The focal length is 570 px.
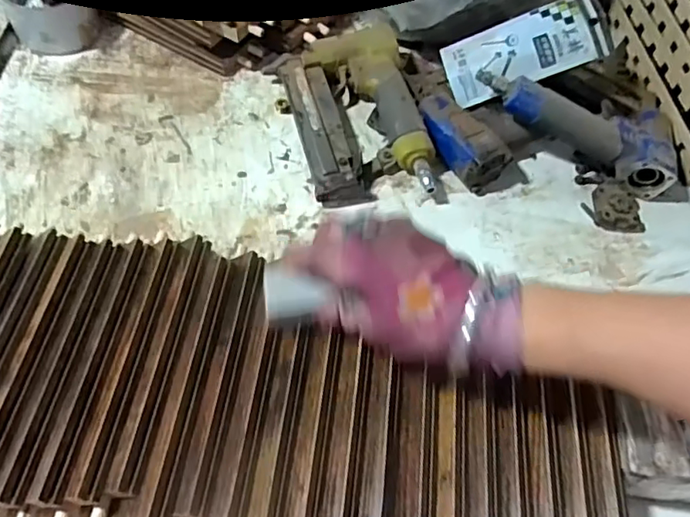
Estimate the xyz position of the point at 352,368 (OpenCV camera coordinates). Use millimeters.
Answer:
(5, 74, 383)

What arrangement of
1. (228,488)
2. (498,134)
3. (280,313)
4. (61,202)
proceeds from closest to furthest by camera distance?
(228,488), (280,313), (61,202), (498,134)

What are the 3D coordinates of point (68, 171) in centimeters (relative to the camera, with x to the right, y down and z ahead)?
(-25.3, -7.9, 52.1)

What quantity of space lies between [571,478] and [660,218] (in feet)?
1.014

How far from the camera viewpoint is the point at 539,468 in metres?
0.360

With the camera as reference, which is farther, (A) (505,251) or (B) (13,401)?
(A) (505,251)

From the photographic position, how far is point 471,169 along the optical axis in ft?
1.724

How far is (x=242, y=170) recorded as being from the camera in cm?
53.9

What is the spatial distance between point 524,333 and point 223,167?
1.117 feet

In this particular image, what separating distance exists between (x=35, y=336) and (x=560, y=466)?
353 mm

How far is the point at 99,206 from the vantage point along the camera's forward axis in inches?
19.79

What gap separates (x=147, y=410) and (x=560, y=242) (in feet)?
1.239

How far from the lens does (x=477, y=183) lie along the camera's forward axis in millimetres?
536

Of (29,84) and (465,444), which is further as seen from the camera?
(29,84)

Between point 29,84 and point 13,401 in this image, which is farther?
point 29,84

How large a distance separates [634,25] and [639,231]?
25.7 centimetres

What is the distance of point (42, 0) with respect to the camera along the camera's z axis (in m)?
0.562

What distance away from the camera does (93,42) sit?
605 millimetres

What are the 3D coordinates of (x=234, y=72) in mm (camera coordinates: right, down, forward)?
(-117, -198, 605)

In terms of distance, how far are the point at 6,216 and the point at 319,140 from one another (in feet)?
0.925

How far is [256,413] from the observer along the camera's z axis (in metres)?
0.366

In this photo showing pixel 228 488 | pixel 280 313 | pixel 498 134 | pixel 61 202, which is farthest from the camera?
pixel 498 134

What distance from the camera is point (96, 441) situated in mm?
352
